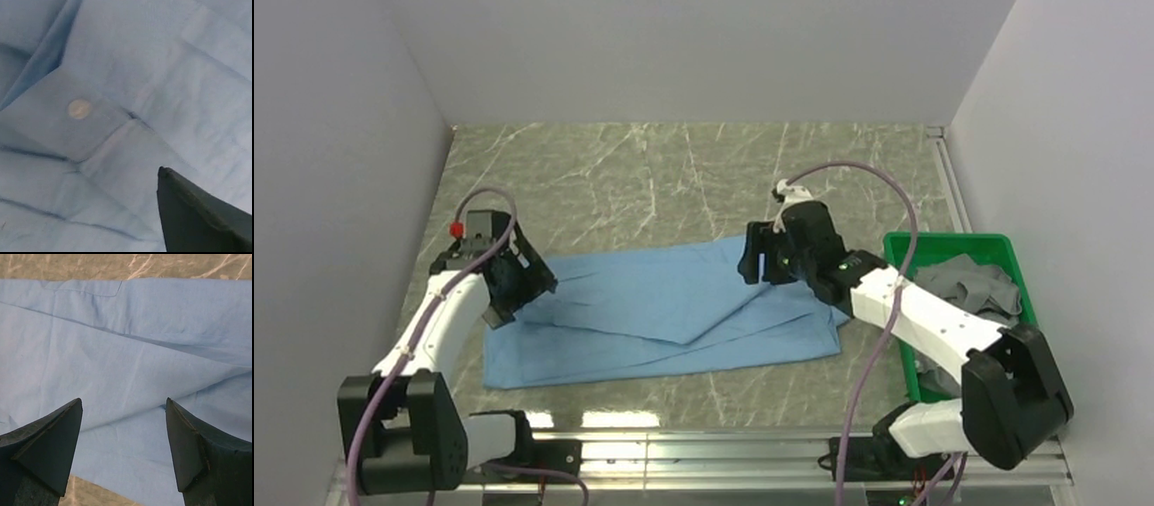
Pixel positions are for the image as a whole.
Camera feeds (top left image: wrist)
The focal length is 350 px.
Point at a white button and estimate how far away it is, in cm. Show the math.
Position in the image: (80, 108)
Opposite edges: (68, 109), (91, 109)
Size in the image = 91 - 68 = 23 px
Real size: about 1.3 cm
Distance from the camera = focal length * real size / size in the image = 350 * 1.3 / 23 = 19.8 cm
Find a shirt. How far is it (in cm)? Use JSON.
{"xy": [203, 93], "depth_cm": 20.8}
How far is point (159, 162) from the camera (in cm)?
22.4
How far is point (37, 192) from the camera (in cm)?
21.6
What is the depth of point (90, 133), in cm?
20.5
